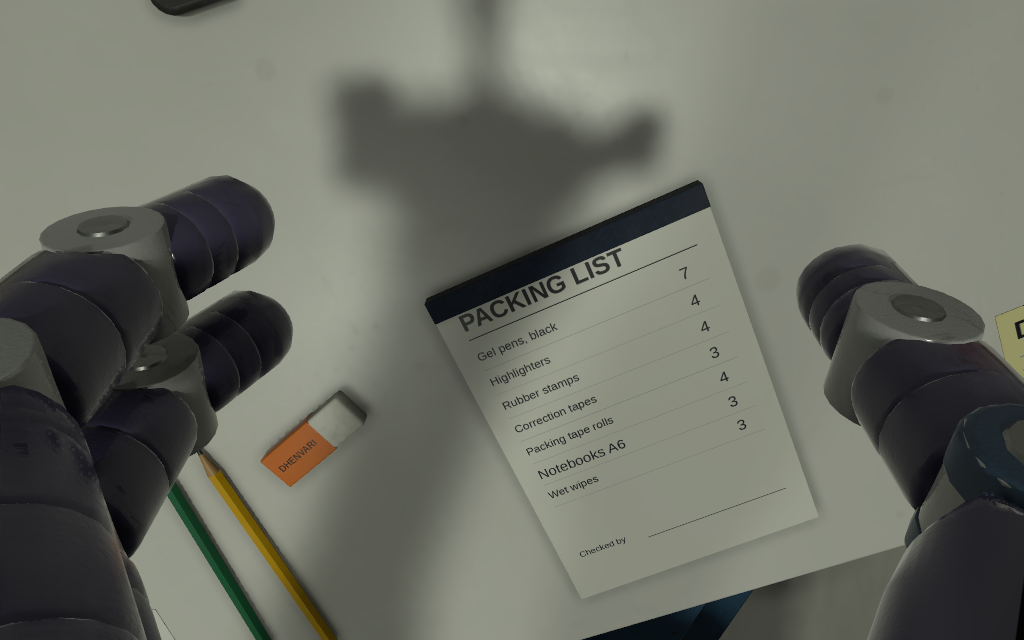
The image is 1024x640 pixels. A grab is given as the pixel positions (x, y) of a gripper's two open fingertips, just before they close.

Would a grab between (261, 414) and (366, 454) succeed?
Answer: Yes

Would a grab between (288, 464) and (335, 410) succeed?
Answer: No

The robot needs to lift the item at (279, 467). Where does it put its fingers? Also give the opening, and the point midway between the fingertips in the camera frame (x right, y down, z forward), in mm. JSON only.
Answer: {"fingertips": [[285, 407], [345, 460]], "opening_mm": 45, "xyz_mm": [-110, 64, 378]}

